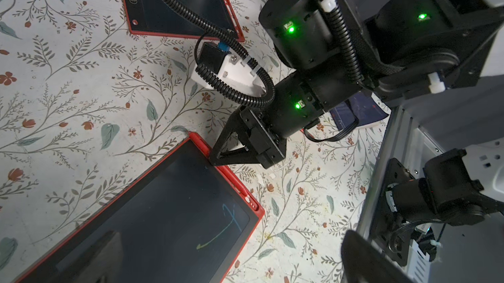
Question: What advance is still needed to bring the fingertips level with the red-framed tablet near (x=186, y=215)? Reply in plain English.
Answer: The approach depth from the fingertips to the red-framed tablet near (x=186, y=215) is about 4.9 inches.

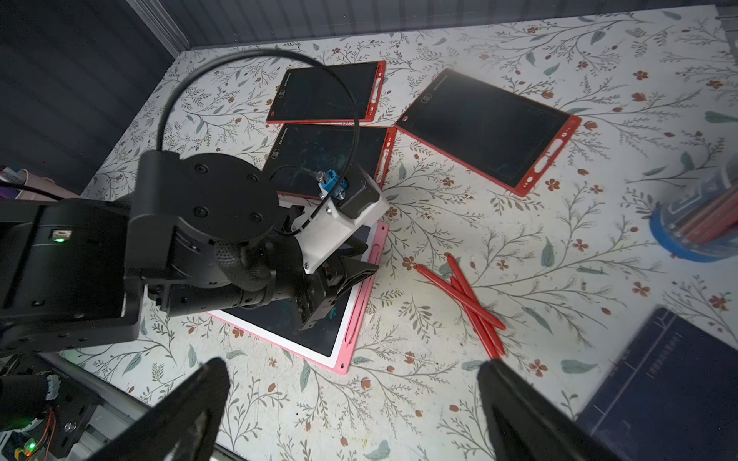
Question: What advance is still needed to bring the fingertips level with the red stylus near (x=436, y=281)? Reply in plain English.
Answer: The approach depth from the fingertips to the red stylus near (x=436, y=281) is about 7.6 inches.

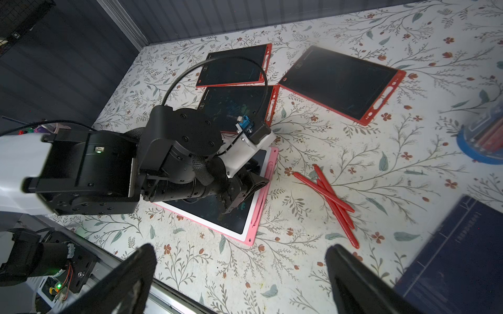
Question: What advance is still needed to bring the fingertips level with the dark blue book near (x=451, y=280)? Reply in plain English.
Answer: The approach depth from the fingertips to the dark blue book near (x=451, y=280) is about 2.7 inches.

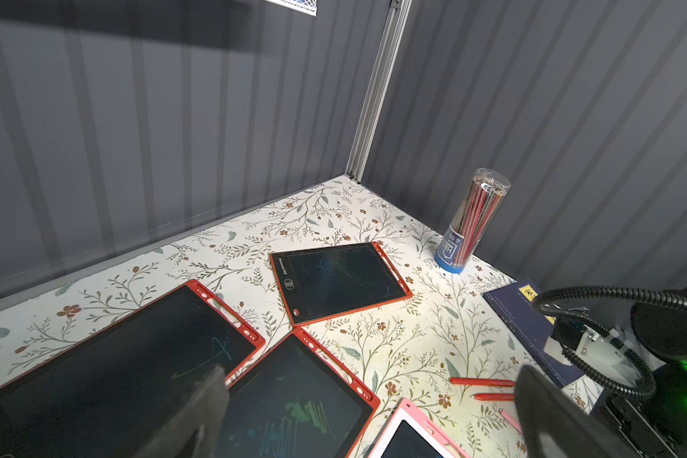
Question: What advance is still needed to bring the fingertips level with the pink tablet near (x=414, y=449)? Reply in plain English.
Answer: The approach depth from the fingertips to the pink tablet near (x=414, y=449) is about 4.8 inches.

